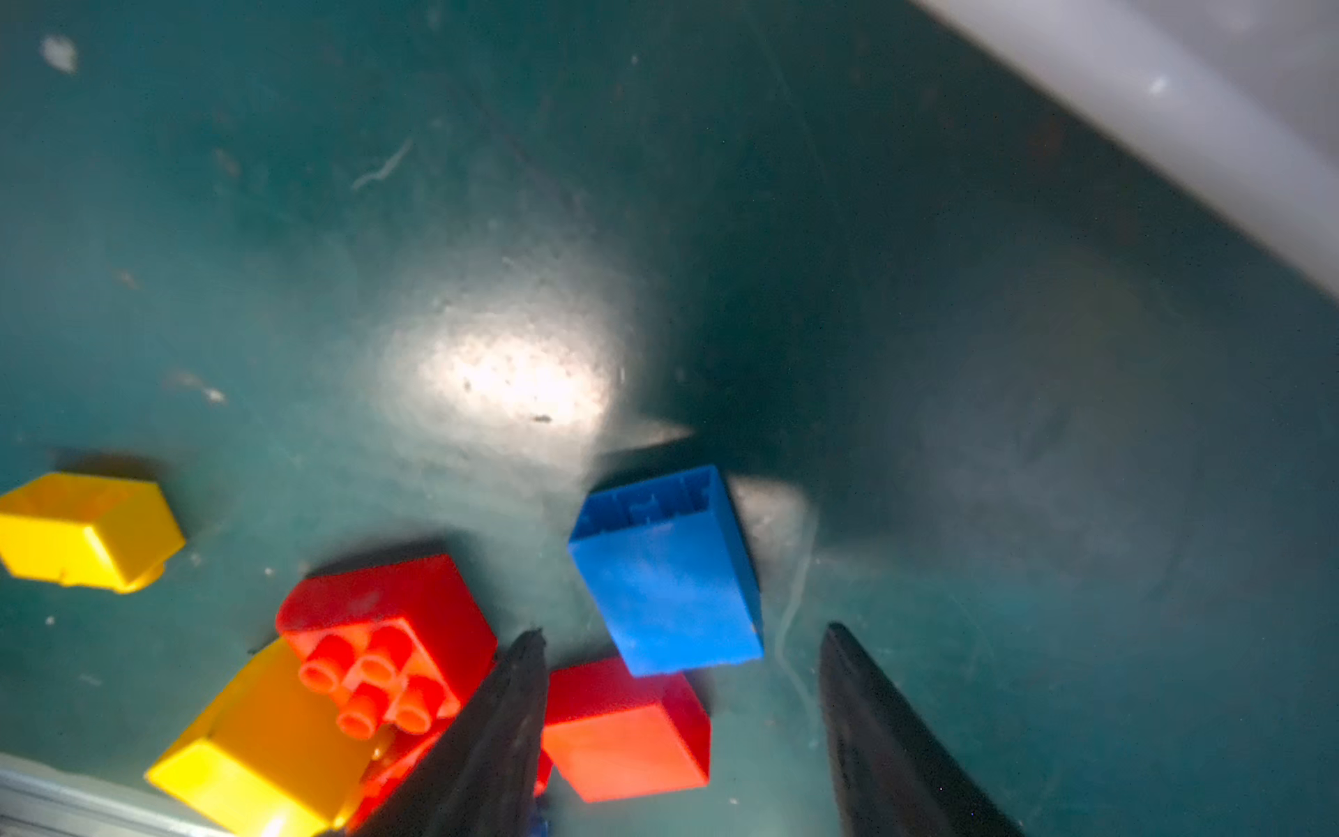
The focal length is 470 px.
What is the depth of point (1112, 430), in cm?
9.2
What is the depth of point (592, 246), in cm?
8.8
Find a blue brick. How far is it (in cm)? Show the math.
Position in the image: (667, 573)
Edges: (641, 481), (689, 669)
Size in pixels = sqrt((689 - 641)**2 + (669 - 481)**2) = 194 px
Actual size ~ 4.1 cm
Depth = focal length * actual size / size in pixels = 470 * 4.1 / 194 = 9.9 cm
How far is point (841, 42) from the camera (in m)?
0.073
